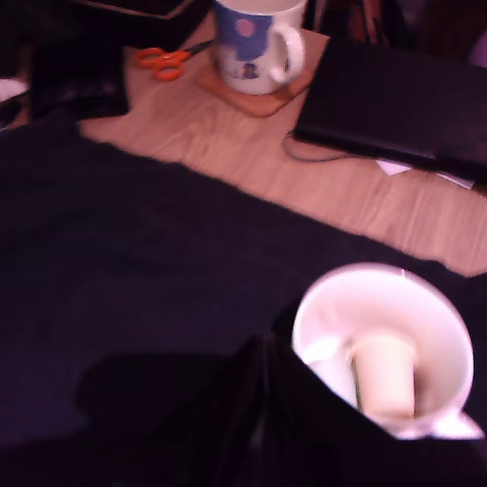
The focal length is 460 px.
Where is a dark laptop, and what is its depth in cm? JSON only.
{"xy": [425, 101], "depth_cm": 40.7}
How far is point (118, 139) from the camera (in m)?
0.39
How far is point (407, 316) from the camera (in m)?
0.24
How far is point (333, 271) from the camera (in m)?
0.32
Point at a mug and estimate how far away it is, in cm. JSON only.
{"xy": [324, 294], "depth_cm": 22.7}
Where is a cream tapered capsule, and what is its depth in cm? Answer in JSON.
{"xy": [385, 377], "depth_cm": 23.6}
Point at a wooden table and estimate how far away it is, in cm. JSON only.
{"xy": [344, 183], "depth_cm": 37.8}
